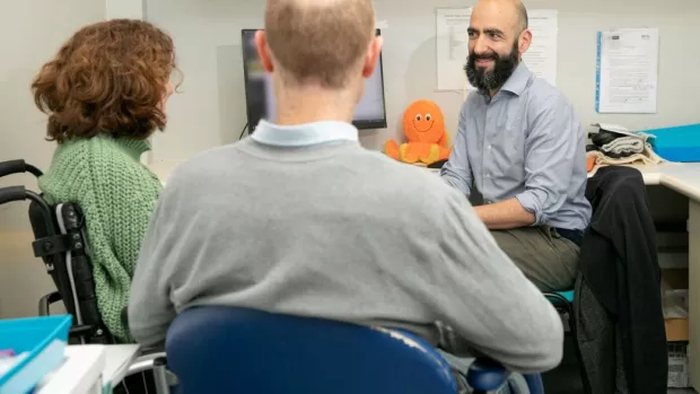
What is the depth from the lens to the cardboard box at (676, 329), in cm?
240.8
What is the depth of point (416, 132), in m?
2.94
